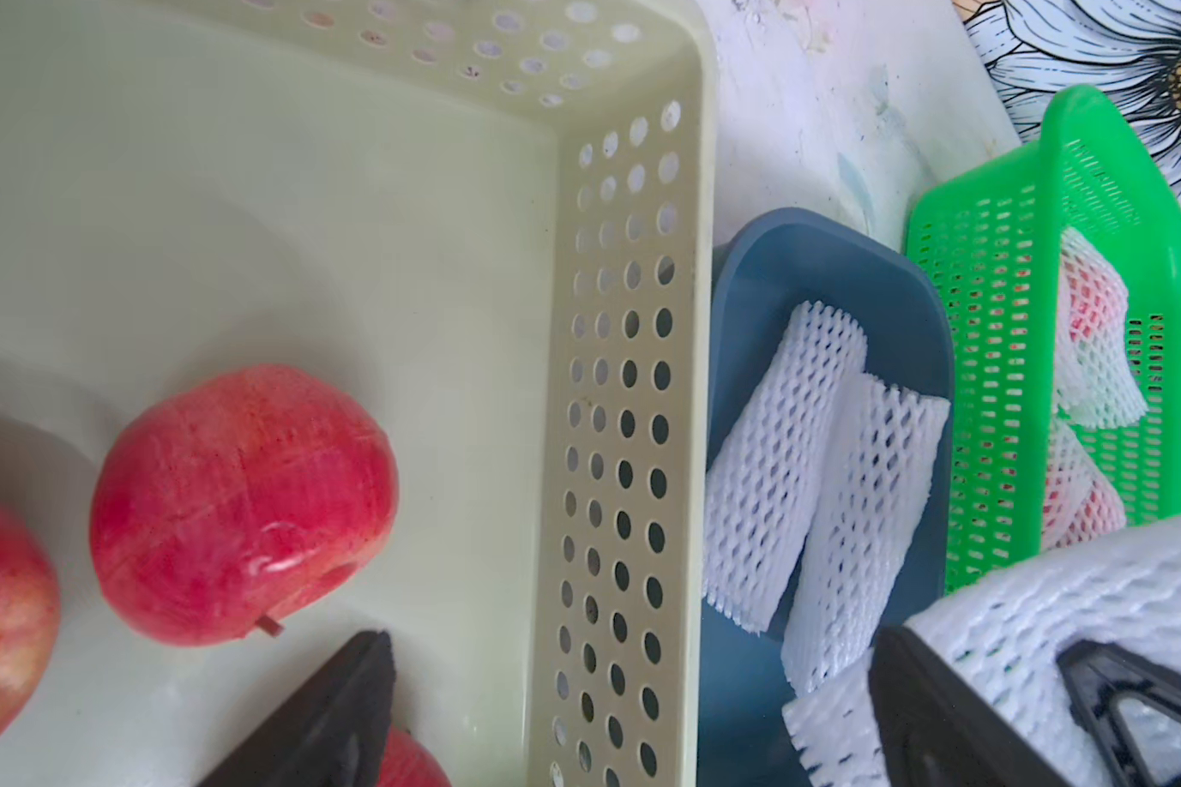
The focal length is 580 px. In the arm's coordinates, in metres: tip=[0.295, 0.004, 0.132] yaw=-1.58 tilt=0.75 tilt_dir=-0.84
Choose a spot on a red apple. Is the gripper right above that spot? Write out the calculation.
Red apple: pixel (248, 486)
Going straight down, the gripper lands at: (434, 500)
Error right in the image ≈ -0.053 m
Error up in the image ≈ 0.022 m
Image right, in the arm's axes = (cos(yaw), sin(yaw)) = (cos(-1.58), sin(-1.58)) = (-0.009, -1.000)
Image up, in the arm's axes = (-sin(yaw), cos(yaw)) = (1.000, -0.009)
Move = error right · image right + error up · image up = -0.053 · (-0.009, -1.000) + 0.022 · (1.000, -0.009) = (0.022, 0.053) m
New position = tip + move = (0.295, 0.004) + (0.022, 0.053) = (0.317, 0.057) m
Distance to move = √(0.022² + 0.053²) = 0.057 m
Lined up (within 0.02 m)? 0.057 ≥ 0.02, so no
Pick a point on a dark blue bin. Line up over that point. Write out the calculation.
Dark blue bin: pixel (791, 261)
Going straight down, the gripper lands at: (434, 500)
Error right in the image ≈ 0.151 m
Error up in the image ≈ 0.086 m
Image right, in the arm's axes = (cos(yaw), sin(yaw)) = (cos(-1.58), sin(-1.58)) = (-0.009, -1.000)
Image up, in the arm's axes = (-sin(yaw), cos(yaw)) = (1.000, -0.009)
Move = error right · image right + error up · image up = 0.151 · (-0.009, -1.000) + 0.086 · (1.000, -0.009) = (0.085, -0.152) m
New position = tip + move = (0.295, 0.004) + (0.085, -0.152) = (0.380, -0.148) m
Distance to move = √(0.085² + (-0.152)²) = 0.174 m
Lined up already (within 0.02 m)? 0.174 ≥ 0.02, so no
